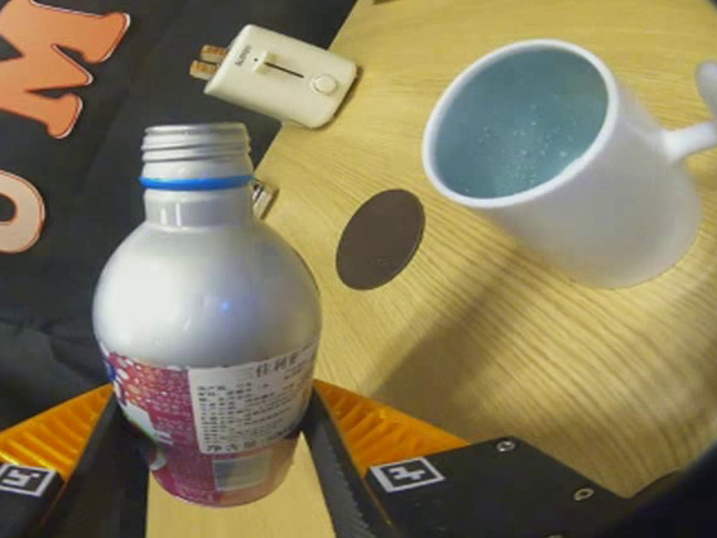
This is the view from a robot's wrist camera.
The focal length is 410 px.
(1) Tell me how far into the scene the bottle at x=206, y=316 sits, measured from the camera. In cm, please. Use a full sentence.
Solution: The range from the camera to the bottle at x=206, y=316 is 9.1 centimetres.
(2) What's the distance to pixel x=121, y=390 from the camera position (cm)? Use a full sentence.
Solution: The estimated depth of pixel x=121, y=390 from the camera is 10.0 centimetres.
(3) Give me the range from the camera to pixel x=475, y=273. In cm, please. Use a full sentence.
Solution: The distance between the lens and pixel x=475, y=273 is 22.8 centimetres.
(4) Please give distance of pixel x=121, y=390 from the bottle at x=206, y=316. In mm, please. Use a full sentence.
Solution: The real-world distance between pixel x=121, y=390 and the bottle at x=206, y=316 is approximately 42 millimetres.
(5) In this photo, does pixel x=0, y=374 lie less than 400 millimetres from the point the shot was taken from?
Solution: No
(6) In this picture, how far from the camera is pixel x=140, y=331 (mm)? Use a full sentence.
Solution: Seen from the camera, pixel x=140, y=331 lies at a depth of 88 millimetres.
